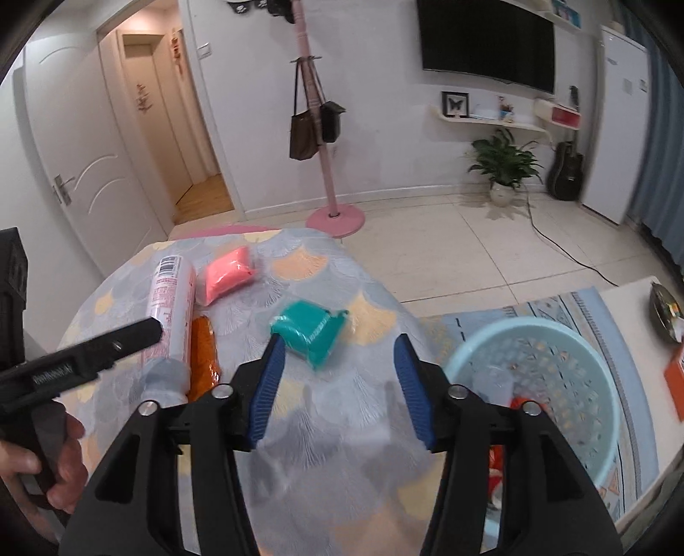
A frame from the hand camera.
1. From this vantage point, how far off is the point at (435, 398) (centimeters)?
7.4 cm
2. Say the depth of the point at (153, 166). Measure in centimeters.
176.2 cm
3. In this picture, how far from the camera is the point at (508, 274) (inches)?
45.9 in
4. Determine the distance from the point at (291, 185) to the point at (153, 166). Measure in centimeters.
141.9 cm
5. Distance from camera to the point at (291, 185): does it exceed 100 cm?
yes
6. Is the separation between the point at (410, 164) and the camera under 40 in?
no
